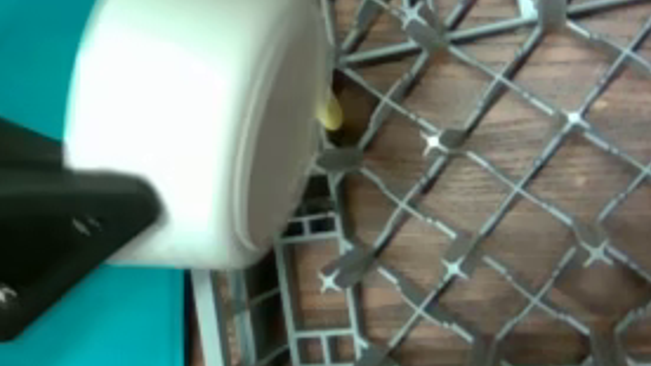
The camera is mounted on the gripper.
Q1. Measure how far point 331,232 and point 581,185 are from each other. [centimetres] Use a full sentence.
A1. Between point 331,232 and point 581,185, the distance is 12.2 centimetres.

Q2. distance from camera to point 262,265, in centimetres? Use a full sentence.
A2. Point 262,265 sits 41.0 centimetres from the camera.

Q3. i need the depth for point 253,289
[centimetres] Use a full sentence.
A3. The scene depth at point 253,289 is 39.4 centimetres.

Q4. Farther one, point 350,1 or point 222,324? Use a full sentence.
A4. Between point 350,1 and point 222,324, the one lying at greater depth is point 350,1.

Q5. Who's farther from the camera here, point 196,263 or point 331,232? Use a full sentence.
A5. Looking at point 196,263 and point 331,232, the one further back is point 331,232.

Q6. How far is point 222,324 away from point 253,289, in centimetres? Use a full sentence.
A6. The straight-line distance between point 222,324 and point 253,289 is 4.5 centimetres.

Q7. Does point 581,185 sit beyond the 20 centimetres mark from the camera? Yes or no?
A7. Yes

